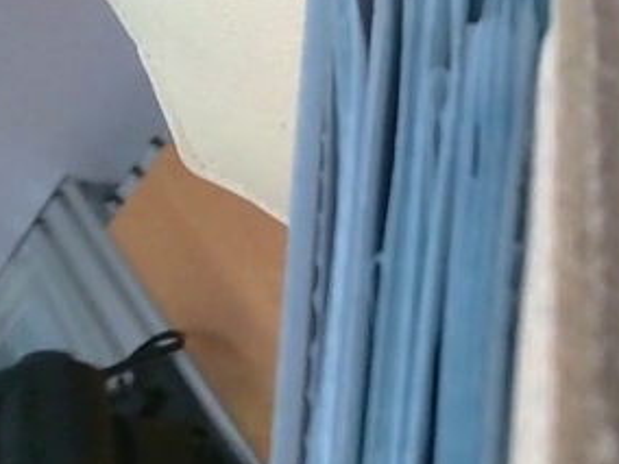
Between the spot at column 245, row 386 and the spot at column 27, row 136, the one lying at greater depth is the spot at column 27, row 136.
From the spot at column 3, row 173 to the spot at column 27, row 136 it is 3.7cm.
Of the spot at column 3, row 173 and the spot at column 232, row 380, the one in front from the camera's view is the spot at column 232, row 380.
